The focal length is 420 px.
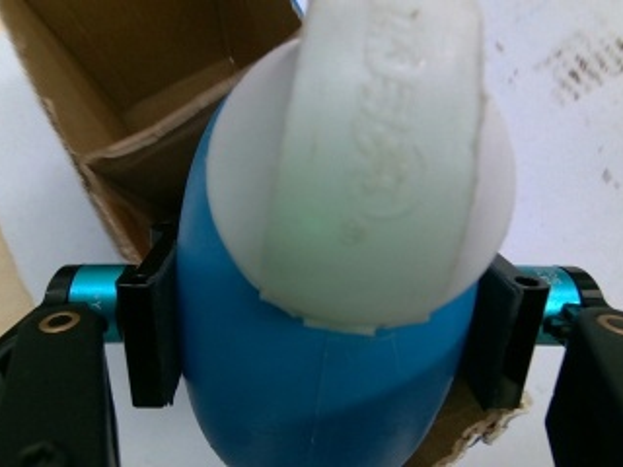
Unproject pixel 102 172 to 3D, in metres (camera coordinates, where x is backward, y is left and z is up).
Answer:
(-0.143, 0.074, 0.022)

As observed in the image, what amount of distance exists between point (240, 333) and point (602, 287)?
0.33 meters

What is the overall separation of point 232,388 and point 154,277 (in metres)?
0.03

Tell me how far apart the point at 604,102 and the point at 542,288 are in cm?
32.9

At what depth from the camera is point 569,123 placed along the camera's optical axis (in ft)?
1.09

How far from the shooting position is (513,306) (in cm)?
8.3

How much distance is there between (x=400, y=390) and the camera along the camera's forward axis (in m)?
0.08

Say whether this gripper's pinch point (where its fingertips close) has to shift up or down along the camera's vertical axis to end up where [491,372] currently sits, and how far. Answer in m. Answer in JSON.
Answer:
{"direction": "down", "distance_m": 0.021}

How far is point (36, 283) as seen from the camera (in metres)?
0.29

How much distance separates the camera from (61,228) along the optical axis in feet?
0.96

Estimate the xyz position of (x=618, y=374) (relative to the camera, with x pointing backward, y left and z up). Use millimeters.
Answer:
(-64, -43, -20)

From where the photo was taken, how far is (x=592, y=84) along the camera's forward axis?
0.34 meters

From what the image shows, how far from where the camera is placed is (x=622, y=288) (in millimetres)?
323

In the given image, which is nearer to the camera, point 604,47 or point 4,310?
point 4,310

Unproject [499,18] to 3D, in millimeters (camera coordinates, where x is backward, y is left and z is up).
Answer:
(-336, -143, 165)

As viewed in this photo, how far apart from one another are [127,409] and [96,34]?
0.810 ft

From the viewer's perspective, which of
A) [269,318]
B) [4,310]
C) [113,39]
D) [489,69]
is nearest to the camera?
[269,318]

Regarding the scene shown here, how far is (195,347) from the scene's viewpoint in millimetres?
82

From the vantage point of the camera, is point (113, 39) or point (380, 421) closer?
point (380, 421)

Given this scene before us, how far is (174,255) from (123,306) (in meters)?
0.02

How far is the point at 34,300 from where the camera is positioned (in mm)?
285

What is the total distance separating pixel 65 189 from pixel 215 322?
10.84 inches

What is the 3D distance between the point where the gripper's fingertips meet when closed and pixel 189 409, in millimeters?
226

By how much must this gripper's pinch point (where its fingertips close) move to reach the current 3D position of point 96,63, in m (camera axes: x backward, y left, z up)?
(-0.143, 0.137, 0.116)

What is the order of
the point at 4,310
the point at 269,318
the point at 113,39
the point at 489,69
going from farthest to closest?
the point at 489,69, the point at 4,310, the point at 113,39, the point at 269,318

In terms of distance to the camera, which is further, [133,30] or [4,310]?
[4,310]

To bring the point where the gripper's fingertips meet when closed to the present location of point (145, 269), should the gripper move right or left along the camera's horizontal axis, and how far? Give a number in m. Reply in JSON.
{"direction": "left", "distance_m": 0.032}
